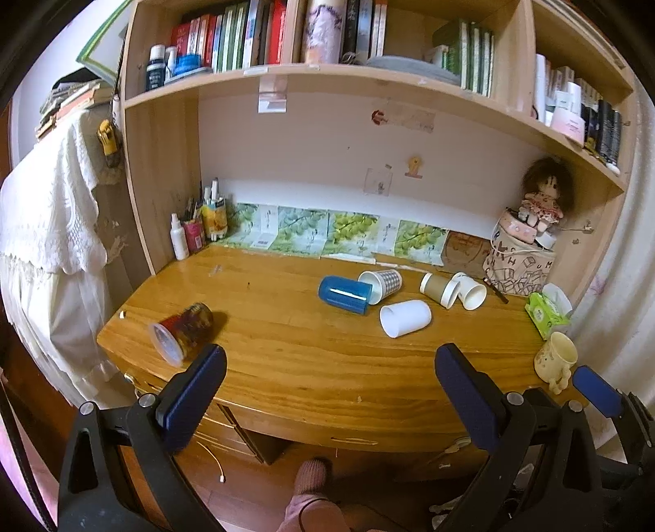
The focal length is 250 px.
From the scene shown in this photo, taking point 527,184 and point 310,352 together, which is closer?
point 310,352

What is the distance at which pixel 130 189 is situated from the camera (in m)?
0.427

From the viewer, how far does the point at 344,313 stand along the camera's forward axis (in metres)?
0.517

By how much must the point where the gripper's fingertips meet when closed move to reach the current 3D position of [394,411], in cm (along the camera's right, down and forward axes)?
(10.4, 17.9, 21.0)

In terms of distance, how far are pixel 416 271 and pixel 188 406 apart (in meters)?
0.667

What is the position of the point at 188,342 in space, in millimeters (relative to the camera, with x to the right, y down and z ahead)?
(-229, 114, 361)

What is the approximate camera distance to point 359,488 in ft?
2.357

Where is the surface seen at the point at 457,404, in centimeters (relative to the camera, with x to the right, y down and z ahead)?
(5.0, 5.1, 7.9)

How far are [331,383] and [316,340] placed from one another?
3.75 inches

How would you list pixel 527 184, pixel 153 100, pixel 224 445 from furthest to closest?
pixel 224 445, pixel 527 184, pixel 153 100

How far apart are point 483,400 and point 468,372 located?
1.6 centimetres

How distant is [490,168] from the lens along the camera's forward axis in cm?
55.8

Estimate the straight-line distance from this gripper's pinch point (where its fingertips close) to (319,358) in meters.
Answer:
0.311

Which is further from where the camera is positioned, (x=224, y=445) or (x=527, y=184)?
(x=224, y=445)

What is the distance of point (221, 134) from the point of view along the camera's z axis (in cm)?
61.9

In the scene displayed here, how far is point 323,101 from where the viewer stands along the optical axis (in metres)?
0.543

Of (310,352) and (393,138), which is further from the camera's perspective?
(393,138)

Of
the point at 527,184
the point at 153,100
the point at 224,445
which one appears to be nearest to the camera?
the point at 153,100

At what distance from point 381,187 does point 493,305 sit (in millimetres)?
447

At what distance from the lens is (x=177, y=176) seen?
1.903ft

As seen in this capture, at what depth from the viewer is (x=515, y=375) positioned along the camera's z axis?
382mm

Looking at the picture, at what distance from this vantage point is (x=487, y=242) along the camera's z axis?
0.683 metres

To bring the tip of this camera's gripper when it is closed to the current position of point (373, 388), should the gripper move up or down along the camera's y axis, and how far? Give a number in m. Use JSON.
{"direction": "down", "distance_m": 0.152}

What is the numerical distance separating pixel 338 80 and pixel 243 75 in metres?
0.319

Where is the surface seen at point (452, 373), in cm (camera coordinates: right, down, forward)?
(5.1, 4.0, 8.7)

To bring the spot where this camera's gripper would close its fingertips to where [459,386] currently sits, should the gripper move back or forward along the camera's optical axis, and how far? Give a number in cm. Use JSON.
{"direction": "back", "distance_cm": 5.1}

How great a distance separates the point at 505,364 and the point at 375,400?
302mm
